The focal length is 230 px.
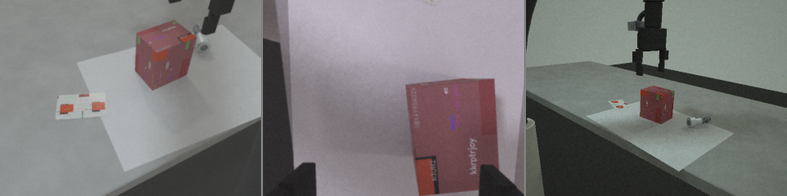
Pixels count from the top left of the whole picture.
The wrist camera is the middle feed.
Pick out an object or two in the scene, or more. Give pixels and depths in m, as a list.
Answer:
- box (452,133): 0.170 m

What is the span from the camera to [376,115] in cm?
26.3

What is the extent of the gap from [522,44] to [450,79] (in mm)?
85

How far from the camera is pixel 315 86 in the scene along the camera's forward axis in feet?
0.86

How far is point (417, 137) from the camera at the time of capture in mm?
171

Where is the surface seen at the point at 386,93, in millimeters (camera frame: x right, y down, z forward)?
(-7, -5, 260)

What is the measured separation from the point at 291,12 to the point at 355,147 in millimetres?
160

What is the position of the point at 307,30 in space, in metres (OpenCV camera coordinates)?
(-0.092, -0.072, 0.257)

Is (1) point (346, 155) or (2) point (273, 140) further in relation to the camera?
(2) point (273, 140)

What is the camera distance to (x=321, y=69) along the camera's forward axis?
0.854 ft

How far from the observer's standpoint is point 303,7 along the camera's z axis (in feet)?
0.84

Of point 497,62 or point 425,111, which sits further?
point 497,62

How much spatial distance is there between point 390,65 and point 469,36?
91 millimetres

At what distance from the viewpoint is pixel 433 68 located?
256 mm

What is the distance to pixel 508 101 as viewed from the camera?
257mm

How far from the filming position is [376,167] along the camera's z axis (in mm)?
268

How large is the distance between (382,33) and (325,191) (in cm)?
19.1
